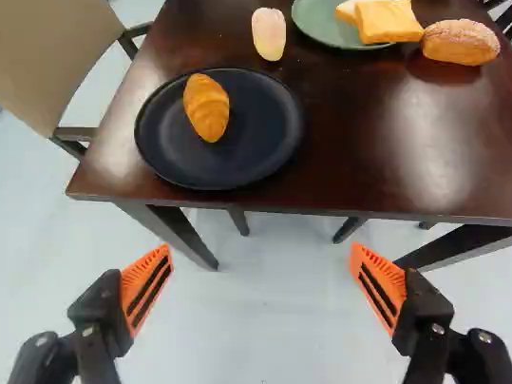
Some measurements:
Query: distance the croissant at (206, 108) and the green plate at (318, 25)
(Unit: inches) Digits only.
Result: 13.6
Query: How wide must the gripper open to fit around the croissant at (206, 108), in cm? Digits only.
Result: 6.5
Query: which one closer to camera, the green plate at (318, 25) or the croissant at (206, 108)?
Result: croissant
